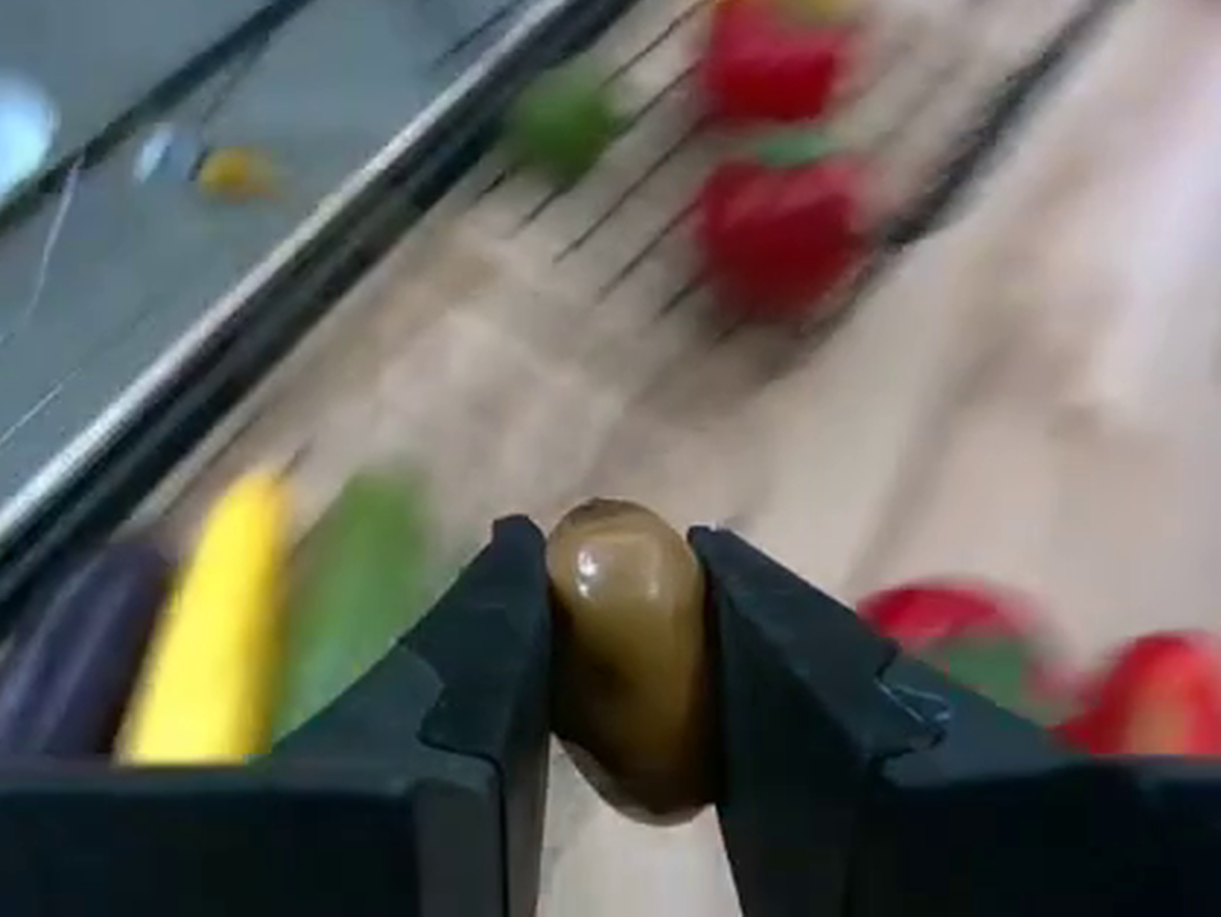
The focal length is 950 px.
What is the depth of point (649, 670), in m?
0.089
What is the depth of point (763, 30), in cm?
39.1
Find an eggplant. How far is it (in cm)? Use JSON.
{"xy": [80, 649], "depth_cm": 28.1}
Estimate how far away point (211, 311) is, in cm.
37.3
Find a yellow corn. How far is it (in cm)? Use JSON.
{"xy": [214, 632], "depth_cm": 28.3}
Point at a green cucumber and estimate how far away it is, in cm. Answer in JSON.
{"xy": [360, 591], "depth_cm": 28.8}
